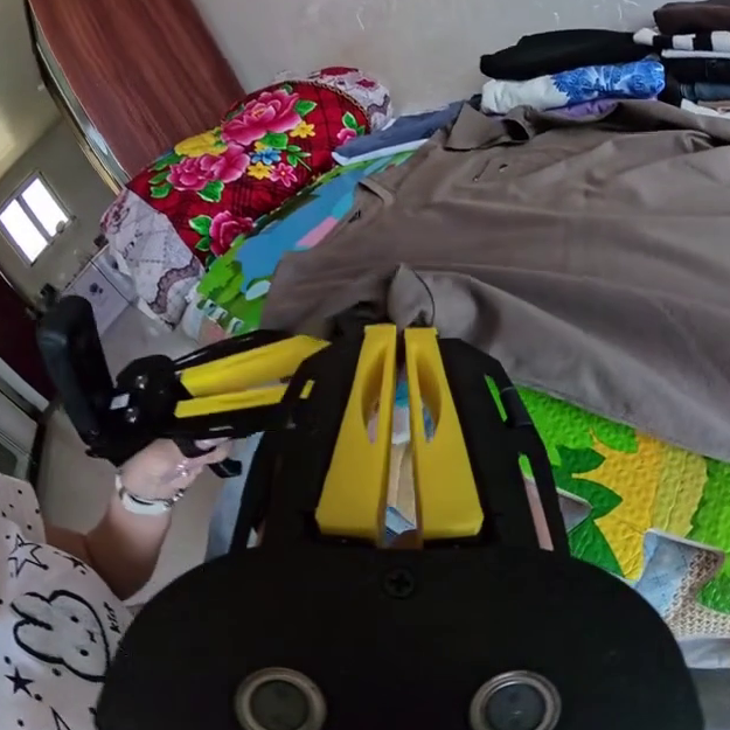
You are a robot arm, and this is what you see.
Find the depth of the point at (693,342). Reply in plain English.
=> Looks like 0.177 metres.
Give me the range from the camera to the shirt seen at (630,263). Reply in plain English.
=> 0.258 metres from the camera.
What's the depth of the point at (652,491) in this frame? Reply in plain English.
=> Estimated at 0.159 metres.
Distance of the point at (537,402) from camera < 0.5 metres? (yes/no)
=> Yes.
